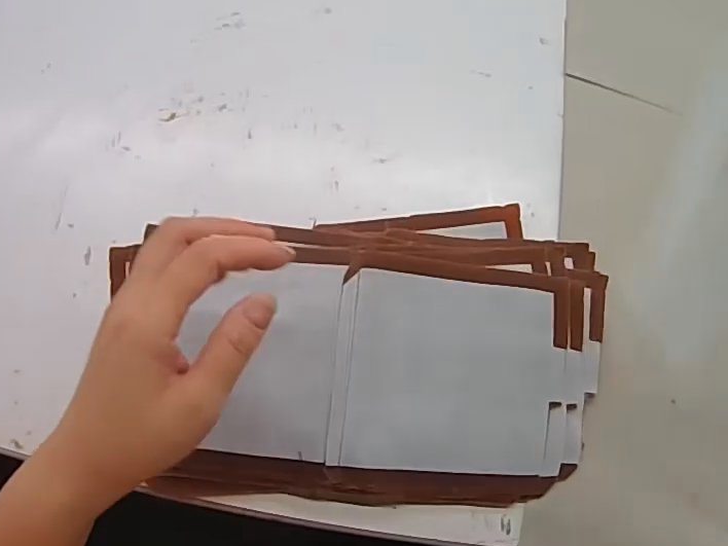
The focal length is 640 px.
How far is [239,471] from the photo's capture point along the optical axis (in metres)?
0.323

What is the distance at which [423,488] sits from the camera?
1.072ft

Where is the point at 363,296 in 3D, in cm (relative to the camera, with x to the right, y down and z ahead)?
(0.0, 1.2, 33.6)

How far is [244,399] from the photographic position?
325mm

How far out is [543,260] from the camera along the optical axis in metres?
0.369

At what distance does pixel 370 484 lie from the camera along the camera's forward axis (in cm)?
32.2

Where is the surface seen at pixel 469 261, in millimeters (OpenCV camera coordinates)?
(60, -7, 355)

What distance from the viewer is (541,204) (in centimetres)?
38.6

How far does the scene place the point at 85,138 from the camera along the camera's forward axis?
371mm

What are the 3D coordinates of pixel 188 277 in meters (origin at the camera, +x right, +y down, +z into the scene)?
(-0.067, 0.001, 0.237)

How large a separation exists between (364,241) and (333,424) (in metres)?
0.101

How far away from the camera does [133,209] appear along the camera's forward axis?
0.362 m

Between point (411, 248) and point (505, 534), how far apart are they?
0.173 metres

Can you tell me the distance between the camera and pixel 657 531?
0.350 metres
